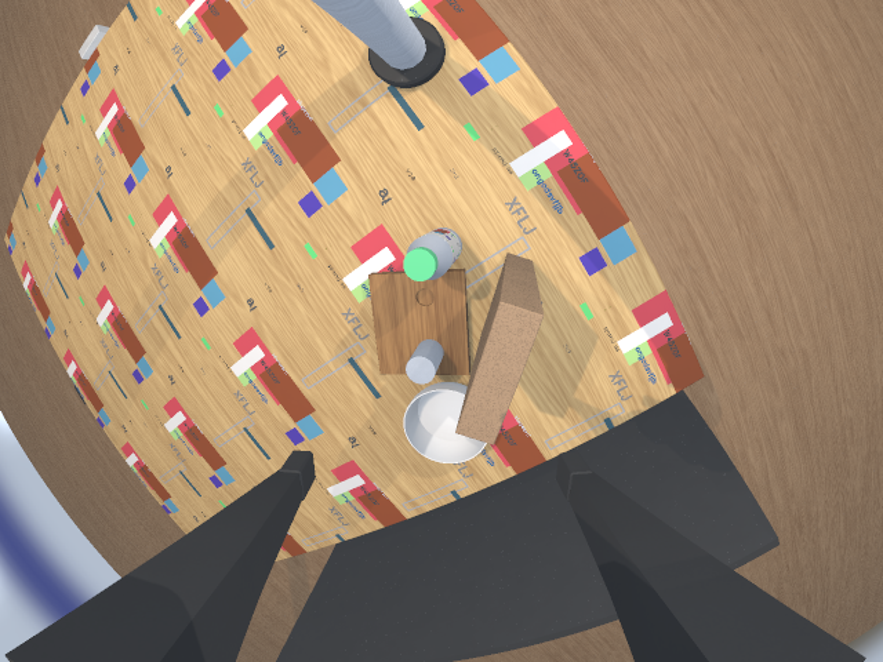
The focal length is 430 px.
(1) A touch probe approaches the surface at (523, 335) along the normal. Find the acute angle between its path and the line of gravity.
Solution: 0°.
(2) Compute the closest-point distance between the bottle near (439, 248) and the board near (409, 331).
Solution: 0.6 centimeters.
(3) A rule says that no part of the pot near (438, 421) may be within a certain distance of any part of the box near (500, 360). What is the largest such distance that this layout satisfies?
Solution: 6.1 centimeters.
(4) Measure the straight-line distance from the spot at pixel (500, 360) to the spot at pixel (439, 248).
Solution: 15.2 centimeters.
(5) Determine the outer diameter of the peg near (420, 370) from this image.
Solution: 3.4 centimeters.
